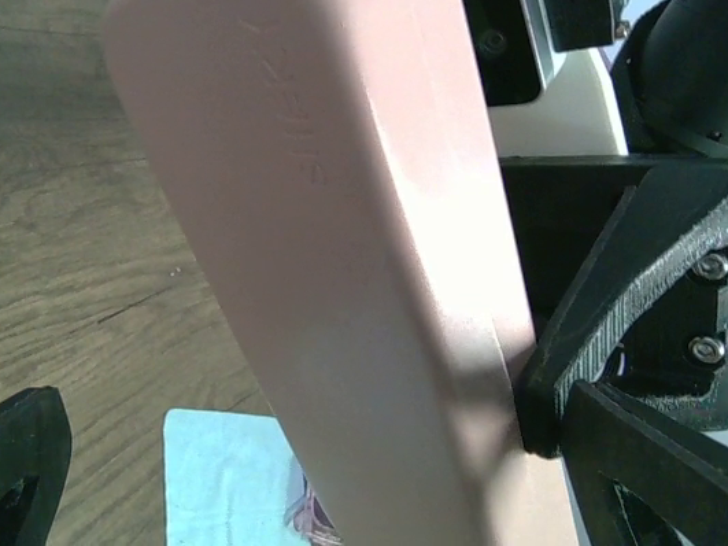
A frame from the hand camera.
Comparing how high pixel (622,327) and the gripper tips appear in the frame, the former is higher.
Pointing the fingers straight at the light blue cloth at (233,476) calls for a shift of 5.7 cm left and 25.9 cm down.
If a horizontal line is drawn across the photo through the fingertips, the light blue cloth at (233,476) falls below it.
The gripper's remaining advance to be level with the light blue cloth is 20.2 cm.
